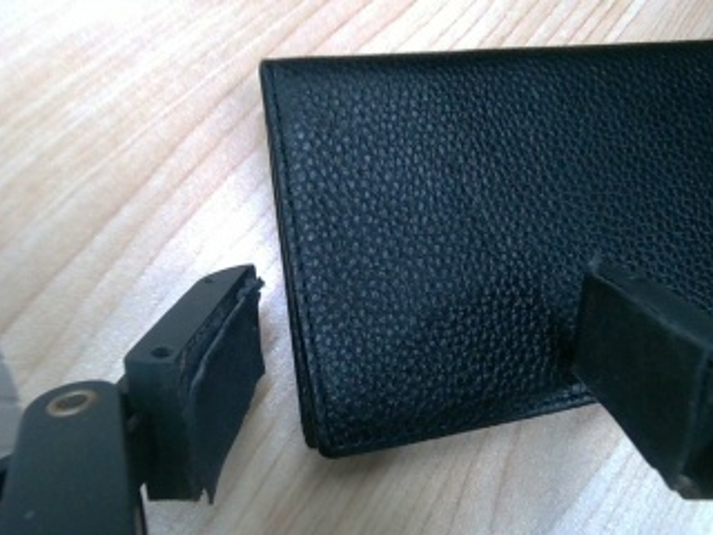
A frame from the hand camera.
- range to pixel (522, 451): 11.5 centimeters.
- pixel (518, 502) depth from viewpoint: 11.1 centimeters.
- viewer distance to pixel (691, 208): 11.2 centimeters.
